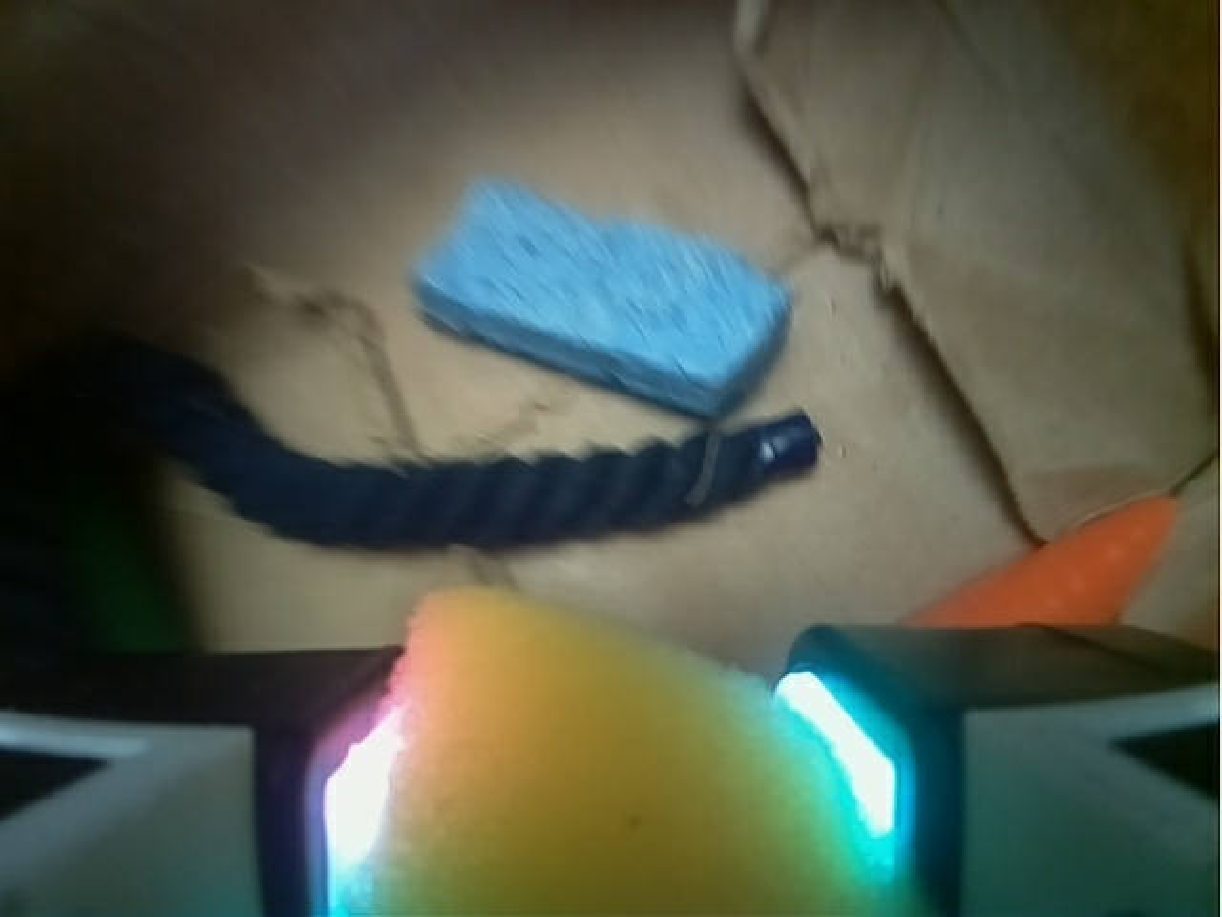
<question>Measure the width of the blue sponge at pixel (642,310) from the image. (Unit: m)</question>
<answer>0.031</answer>
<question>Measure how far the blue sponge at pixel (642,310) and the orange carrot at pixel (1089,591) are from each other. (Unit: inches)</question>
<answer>3.5</answer>
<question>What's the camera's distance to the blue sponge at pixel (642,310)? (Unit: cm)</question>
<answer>11.8</answer>
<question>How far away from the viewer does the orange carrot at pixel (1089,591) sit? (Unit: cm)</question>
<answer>9.6</answer>
